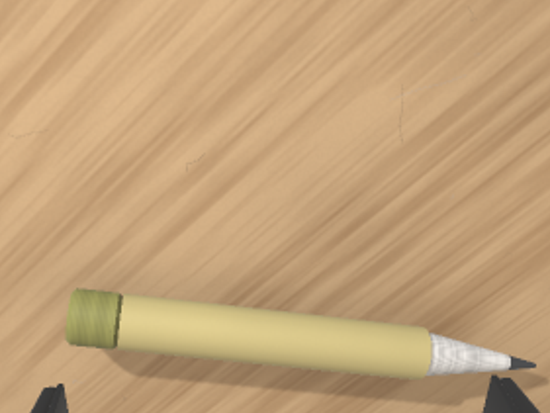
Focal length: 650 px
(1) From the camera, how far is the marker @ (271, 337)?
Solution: That's 0.151 m.
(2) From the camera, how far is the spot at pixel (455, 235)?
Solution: That's 0.160 m.
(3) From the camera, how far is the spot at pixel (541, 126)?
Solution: That's 0.152 m.
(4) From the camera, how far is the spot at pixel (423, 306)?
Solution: That's 0.167 m.
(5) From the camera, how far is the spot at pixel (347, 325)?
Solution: That's 0.157 m.
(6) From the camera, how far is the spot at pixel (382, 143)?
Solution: That's 0.149 m.
